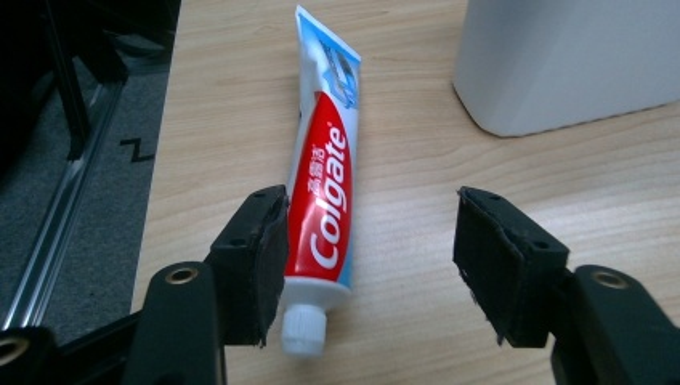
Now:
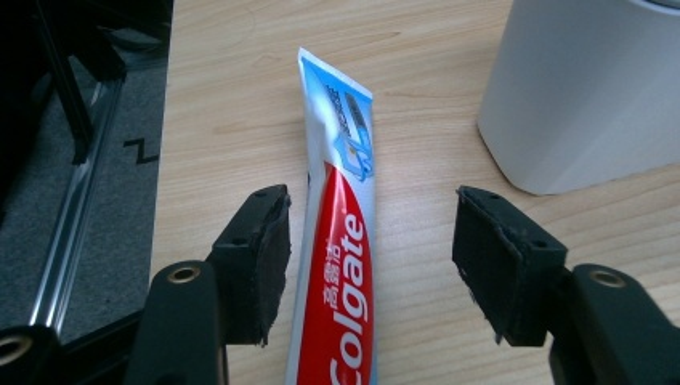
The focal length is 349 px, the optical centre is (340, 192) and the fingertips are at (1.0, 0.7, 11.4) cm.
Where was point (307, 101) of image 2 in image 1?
[301, 47]
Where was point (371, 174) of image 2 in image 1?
[355, 107]
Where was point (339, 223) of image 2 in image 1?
[324, 133]
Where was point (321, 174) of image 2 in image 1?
[311, 103]
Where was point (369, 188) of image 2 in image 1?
[353, 116]
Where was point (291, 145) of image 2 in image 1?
[285, 95]
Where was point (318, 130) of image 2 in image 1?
[310, 68]
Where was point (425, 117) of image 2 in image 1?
[407, 77]
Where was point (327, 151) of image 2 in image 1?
[318, 80]
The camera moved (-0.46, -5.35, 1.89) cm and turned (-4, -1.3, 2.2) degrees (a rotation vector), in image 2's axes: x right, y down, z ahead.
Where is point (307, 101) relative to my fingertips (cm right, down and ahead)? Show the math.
Same point in image 1: (301, 47)
Lens distortion: small
Without the rotation = (301, 47) rotated by (4, 1.3, -2.2) degrees = (302, 19)
Disparity in y = 19 - 101 = -82 px
Pixels from centre = 19 - 192 = -173 px
Depth = (focal length · move down - pixels from centre · move ahead) / disparity = (349 · (-5.35) - (-173) · 1.89) / (-82) = (-1867.15 - (-326.97)) / (-82) = -1540.18 / (-82) = 18.8 cm
Right of the camera = (x - centre x) · depth / focal length = (307 - 340) · 18.8 / 349 = -1.8 cm
Down from the camera = (y - centre y) · depth / focal length = (101 - 192) · 18.8 / 349 = -4.9 cm
Offset = (right, down, depth) - fingertips = (-1.8, -4.9, 18.8) - (1.0, 0.7, 11.4) = (-2.8, -5.6, 7.4) cm
Would closing now pinch that exact spot? no
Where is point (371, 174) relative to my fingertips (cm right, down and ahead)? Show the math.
Same point in image 1: (355, 107)
Lens distortion: small
Without the rotation = (355, 107) rotated by (4, 1.3, -2.2) degrees = (360, 80)
Disparity in y = 80 - 174 = -94 px
Pixels from centre = 80 - 192 = -112 px
Depth = (focal length · move down - pixels from centre · move ahead) / disparity = (349 · (-5.35) - (-112) · 1.89) / (-94) = (-1867.15 - (-211.68)) / (-94) = -1655.47 / (-94) = 17.6 cm
Right of the camera = (x - centre x) · depth / focal length = (371 - 340) · 17.6 / 349 = 1.6 cm
Down from the camera = (y - centre y) · depth / focal length = (174 - 192) · 17.6 / 349 = -0.9 cm
Offset = (right, down, depth) - fingertips = (1.6, -0.9, 17.6) - (1.0, 0.7, 11.4) = (0.6, -1.6, 6.2) cm
Would closing now pinch that exact spot? no
